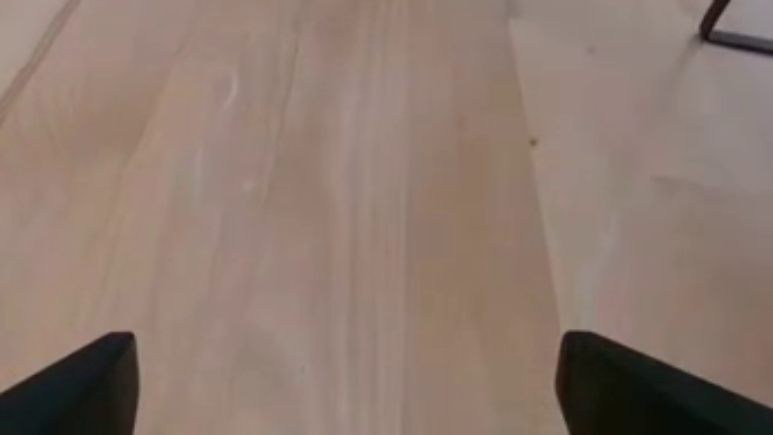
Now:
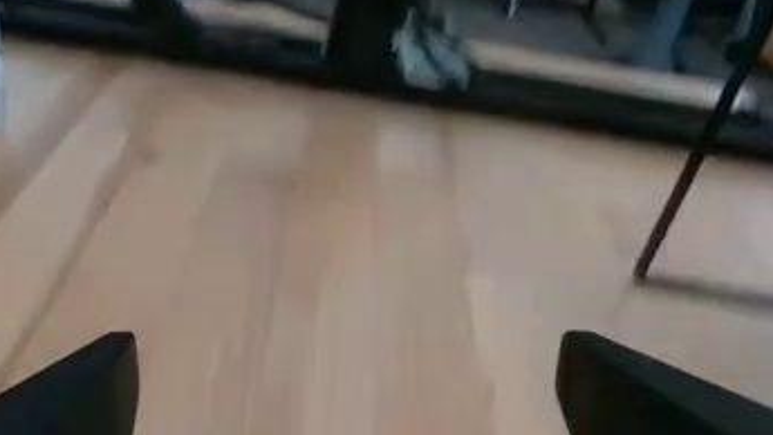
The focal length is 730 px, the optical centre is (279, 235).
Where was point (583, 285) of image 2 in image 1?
[643, 44]
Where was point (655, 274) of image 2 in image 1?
[720, 35]
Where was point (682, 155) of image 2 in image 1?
out of view
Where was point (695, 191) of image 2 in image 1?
out of view
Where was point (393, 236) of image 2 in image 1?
out of view
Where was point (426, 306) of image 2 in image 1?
[466, 55]
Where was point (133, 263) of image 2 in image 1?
[143, 2]
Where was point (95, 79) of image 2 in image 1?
out of view
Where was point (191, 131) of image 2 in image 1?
out of view
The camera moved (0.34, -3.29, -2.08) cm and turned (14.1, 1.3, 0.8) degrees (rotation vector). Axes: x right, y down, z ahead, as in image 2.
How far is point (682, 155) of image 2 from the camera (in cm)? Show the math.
Match in image 1: out of view, so can't triangulate
Depth by eye ≈ 54.9 cm
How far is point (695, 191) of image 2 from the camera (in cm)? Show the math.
Match in image 1: out of view, so can't triangulate
Depth by eye ≈ 49.7 cm
